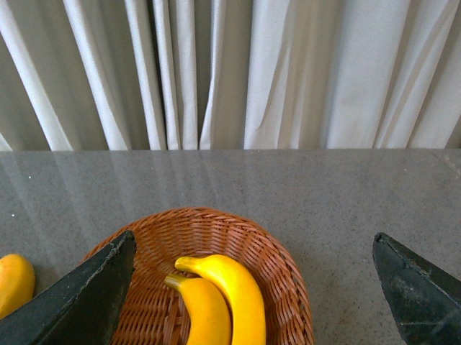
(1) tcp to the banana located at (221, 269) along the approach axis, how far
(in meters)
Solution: Approximately 0.146 m.
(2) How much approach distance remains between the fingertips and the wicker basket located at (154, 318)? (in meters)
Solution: Approximately 0.115 m.
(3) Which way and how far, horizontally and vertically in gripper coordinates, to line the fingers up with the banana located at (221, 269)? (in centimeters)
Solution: Left 1.9 cm, down 17.8 cm.
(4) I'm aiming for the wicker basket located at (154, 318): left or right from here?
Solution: Left.
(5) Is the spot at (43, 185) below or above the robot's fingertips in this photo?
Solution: Above.
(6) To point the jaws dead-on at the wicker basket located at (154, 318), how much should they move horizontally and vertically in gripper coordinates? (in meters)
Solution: Left 0.091 m, down 0.220 m.
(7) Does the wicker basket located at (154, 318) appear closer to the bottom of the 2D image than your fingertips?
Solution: Yes.
